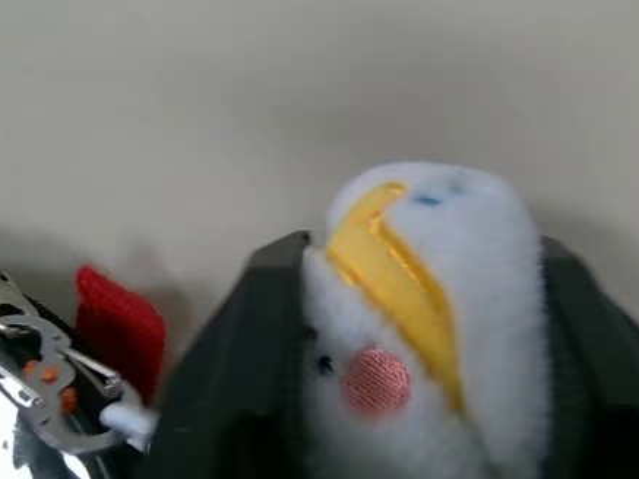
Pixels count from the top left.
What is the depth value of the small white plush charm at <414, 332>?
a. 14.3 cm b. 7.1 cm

b

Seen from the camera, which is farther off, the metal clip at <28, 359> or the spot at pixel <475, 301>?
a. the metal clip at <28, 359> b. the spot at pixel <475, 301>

a

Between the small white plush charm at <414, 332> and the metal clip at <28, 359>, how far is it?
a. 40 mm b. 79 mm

b

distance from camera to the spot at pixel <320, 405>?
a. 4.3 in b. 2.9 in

b

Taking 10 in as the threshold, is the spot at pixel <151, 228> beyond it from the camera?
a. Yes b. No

b

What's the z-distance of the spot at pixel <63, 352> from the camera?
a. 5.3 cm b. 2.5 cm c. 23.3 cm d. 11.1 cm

d

